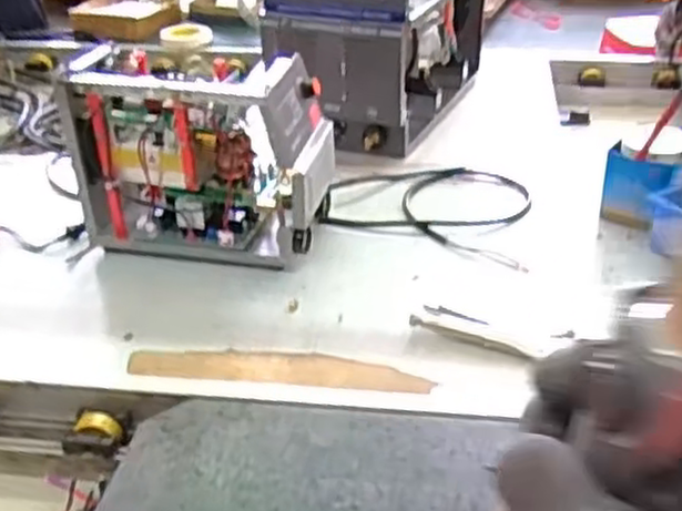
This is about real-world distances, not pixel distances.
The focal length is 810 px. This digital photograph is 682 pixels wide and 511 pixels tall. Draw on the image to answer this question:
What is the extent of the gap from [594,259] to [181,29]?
1.23 metres

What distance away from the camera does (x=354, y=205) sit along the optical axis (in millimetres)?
1144

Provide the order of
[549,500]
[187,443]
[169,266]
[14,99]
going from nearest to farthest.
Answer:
[549,500]
[187,443]
[169,266]
[14,99]

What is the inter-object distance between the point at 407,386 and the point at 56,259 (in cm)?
52.5

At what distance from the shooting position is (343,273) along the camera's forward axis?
1.00 metres

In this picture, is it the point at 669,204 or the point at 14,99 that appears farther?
the point at 14,99

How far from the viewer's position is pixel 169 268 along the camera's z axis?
103.8 cm

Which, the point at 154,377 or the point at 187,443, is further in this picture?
the point at 154,377

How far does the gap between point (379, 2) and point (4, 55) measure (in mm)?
1085

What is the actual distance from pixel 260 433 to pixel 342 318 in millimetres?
200

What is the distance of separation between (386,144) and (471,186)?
174 millimetres

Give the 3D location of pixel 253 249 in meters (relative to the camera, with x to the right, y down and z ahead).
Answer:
(-0.112, -0.006, 1.044)

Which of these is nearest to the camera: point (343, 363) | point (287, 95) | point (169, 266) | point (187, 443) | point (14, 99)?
point (187, 443)

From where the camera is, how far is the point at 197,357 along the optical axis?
0.87 meters

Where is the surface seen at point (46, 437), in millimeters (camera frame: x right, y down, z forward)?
(-305, 188, 840)

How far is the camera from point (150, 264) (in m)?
1.05

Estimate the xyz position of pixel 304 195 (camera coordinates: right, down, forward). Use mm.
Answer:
(-42, -69, 947)

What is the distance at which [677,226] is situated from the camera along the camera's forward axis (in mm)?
1005

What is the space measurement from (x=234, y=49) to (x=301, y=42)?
0.66 meters

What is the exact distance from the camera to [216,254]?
104.3 cm

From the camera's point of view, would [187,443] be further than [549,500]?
Yes

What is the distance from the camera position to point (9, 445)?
2.746ft

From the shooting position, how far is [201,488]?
694 millimetres
